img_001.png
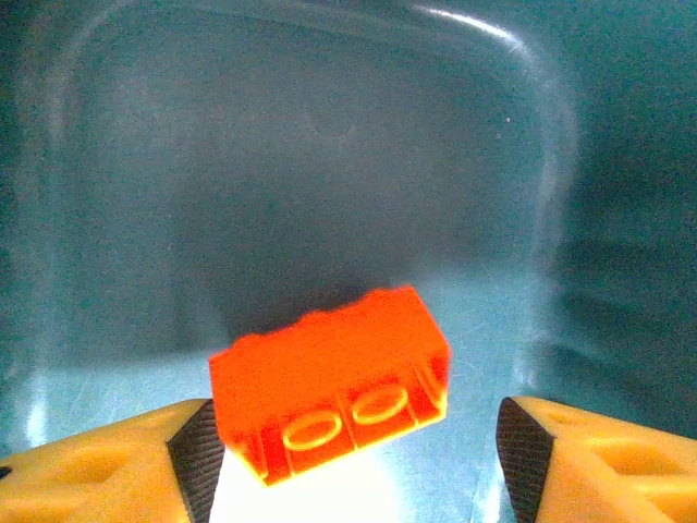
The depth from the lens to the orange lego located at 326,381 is 0.086 m.
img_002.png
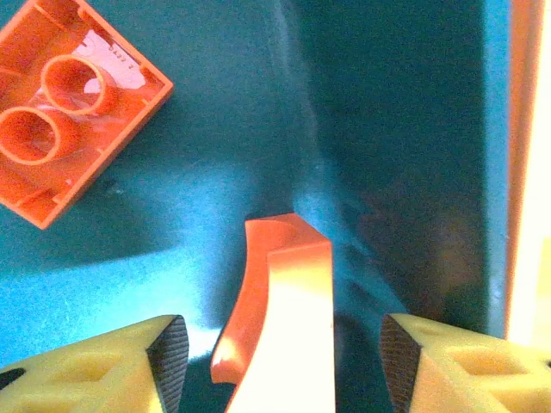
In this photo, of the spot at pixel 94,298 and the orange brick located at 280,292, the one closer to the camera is the orange brick located at 280,292.
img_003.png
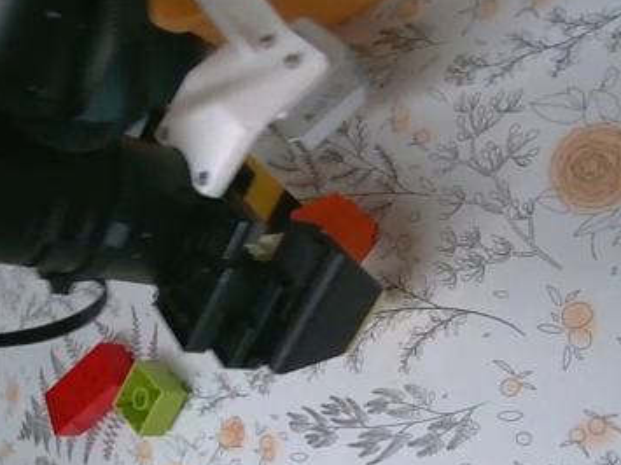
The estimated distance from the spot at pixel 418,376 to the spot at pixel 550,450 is 0.070 m.
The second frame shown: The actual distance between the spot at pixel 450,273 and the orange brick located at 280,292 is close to 0.041 m.
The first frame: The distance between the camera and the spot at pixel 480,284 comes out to 0.121 m.
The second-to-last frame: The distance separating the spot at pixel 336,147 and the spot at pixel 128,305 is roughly 0.087 m.
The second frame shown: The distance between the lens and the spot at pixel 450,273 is 0.076 m.
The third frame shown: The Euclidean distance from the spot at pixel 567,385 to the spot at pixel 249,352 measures 0.133 m.
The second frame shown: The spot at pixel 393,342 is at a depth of 0.086 m.
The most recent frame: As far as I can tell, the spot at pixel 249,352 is 0.277 m from the camera.
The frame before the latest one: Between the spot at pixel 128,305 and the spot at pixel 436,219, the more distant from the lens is the spot at pixel 128,305.
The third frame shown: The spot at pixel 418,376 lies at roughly 0.318 m from the camera.
